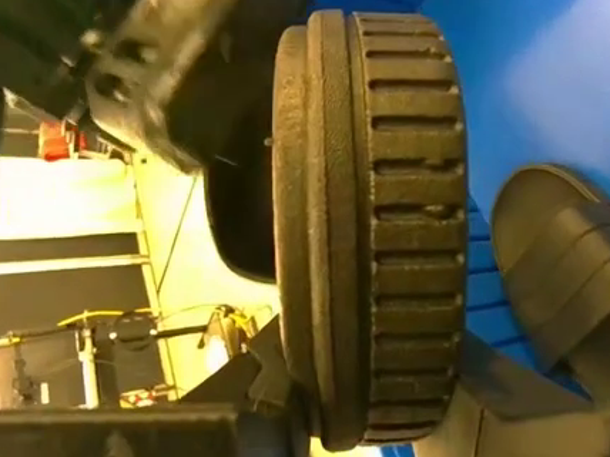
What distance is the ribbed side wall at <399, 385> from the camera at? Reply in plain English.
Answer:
Around 2.6 inches.
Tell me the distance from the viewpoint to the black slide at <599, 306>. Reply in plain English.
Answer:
About 11.1 inches.
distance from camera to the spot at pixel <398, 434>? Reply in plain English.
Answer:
Its depth is about 2.9 inches.
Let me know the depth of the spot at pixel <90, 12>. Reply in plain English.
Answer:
The depth is 5.2 inches.
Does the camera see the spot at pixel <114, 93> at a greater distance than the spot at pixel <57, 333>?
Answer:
no
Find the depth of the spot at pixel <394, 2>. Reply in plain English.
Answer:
Maybe 18.1 inches.
